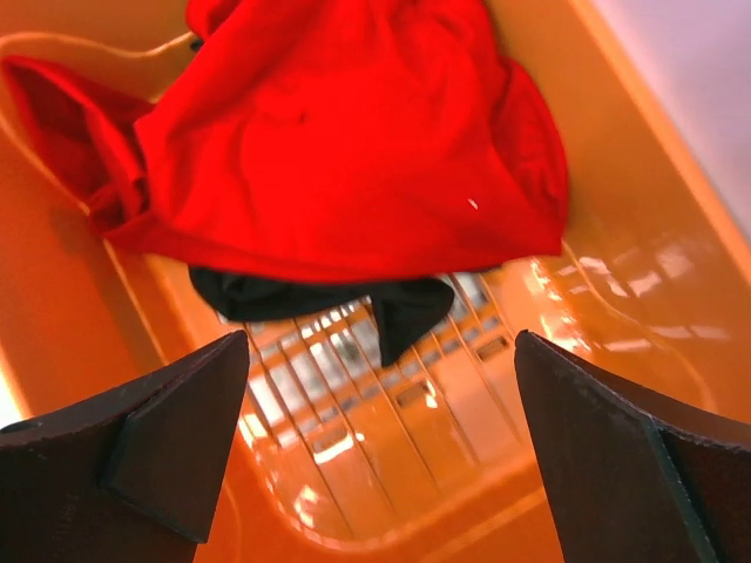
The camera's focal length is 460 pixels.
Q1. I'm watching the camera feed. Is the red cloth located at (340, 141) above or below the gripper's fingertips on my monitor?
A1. above

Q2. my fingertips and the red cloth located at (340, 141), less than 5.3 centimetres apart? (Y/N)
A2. N

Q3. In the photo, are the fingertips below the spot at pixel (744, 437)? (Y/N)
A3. N

